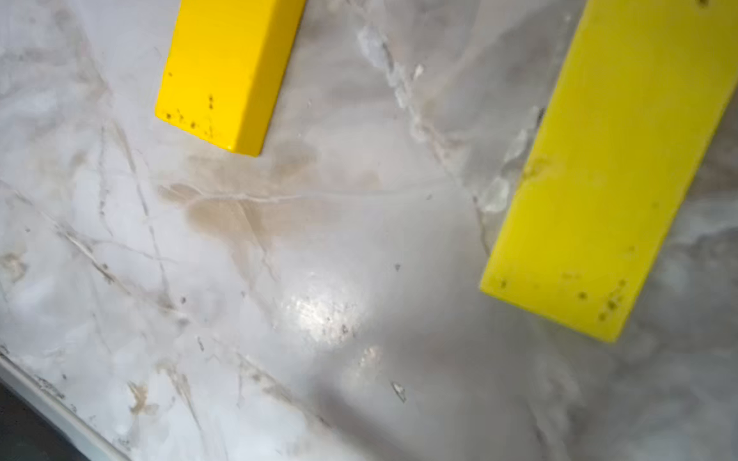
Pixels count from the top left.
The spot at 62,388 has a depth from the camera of 0.161 m.
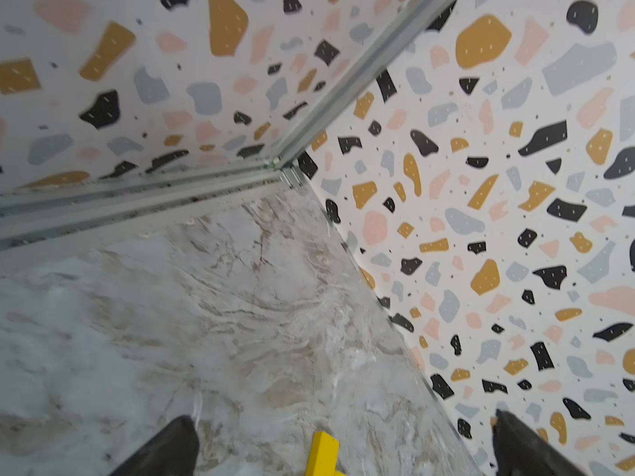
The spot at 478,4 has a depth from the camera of 0.409 m.
